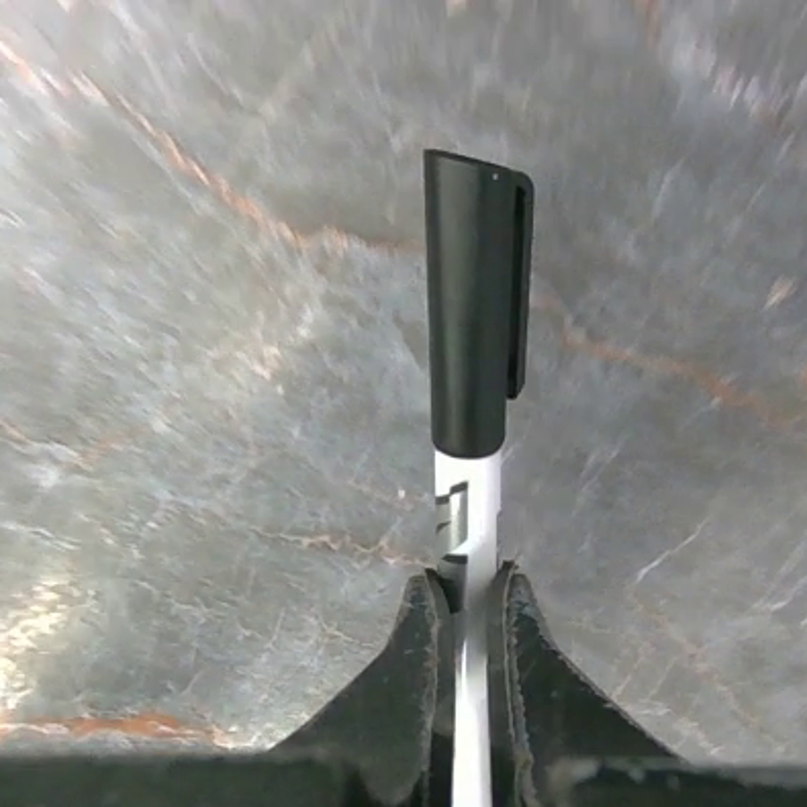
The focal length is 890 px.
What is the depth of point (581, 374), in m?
0.161
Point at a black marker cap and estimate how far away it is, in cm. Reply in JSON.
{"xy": [475, 193], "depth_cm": 10.8}
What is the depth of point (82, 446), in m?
0.162
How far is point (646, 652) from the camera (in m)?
0.193
